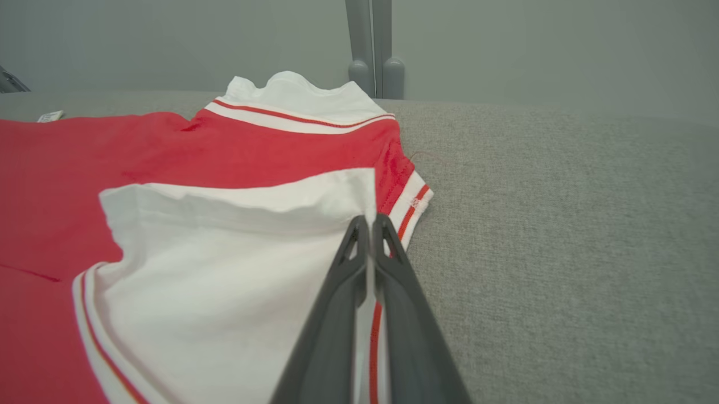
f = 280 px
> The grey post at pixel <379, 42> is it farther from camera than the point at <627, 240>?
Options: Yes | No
Yes
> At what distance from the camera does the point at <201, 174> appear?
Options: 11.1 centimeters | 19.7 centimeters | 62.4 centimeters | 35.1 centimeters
19.7 centimeters
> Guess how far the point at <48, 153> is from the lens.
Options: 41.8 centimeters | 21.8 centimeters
21.8 centimeters
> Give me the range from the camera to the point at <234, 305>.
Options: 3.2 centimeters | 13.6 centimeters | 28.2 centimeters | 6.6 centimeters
13.6 centimeters
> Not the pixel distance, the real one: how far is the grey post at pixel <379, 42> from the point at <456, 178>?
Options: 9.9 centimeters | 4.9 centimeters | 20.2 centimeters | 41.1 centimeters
41.1 centimeters
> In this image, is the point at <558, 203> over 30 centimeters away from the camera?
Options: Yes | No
No
